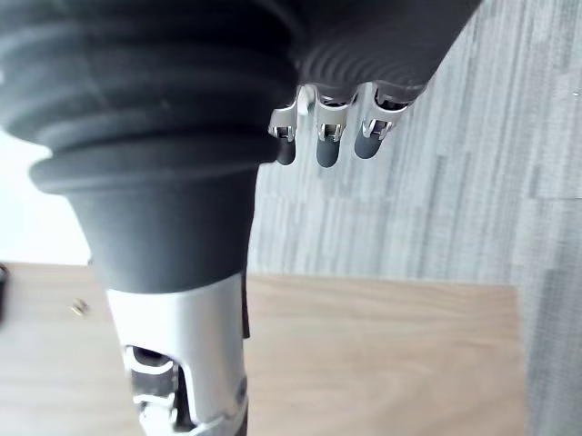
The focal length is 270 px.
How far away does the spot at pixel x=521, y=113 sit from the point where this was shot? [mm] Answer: Around 574 mm
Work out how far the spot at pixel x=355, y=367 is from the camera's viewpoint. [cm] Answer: Around 32.6 cm
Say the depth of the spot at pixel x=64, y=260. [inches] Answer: Around 8.6 in
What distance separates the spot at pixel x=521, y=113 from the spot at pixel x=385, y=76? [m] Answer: Around 0.704 m
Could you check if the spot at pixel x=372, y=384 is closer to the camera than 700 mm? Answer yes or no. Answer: Yes
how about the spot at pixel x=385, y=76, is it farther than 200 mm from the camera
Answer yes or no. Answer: No
